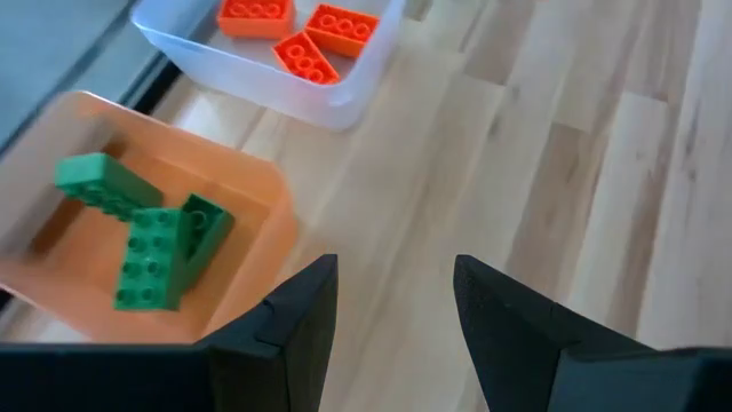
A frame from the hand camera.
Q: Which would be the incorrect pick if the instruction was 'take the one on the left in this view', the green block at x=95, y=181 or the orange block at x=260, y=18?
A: the orange block
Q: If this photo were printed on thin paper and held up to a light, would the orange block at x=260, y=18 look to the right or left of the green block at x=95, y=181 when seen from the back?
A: left
